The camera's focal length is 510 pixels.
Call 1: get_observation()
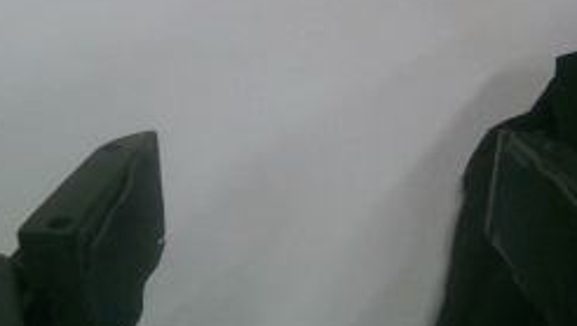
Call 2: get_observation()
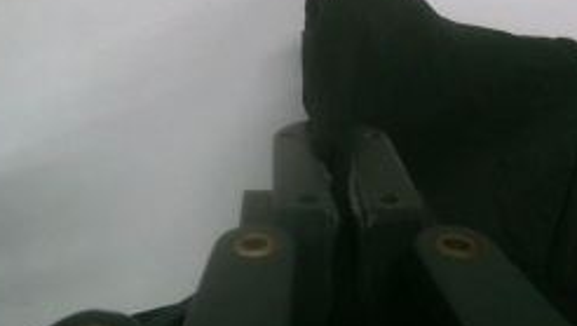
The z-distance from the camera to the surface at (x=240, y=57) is 18.0 cm.
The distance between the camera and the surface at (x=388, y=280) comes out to 8.0 cm.
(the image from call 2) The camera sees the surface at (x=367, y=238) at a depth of 7.9 cm.
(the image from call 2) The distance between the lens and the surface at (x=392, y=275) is 8.0 cm.
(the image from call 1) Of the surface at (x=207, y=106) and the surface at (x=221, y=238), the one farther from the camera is the surface at (x=207, y=106).
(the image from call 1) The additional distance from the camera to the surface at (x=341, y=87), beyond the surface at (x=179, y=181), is 5.7 cm.
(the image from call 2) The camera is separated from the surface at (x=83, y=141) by 15.4 cm.
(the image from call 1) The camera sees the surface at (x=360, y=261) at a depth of 18.2 cm.
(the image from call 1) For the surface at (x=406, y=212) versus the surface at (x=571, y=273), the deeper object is the surface at (x=406, y=212).
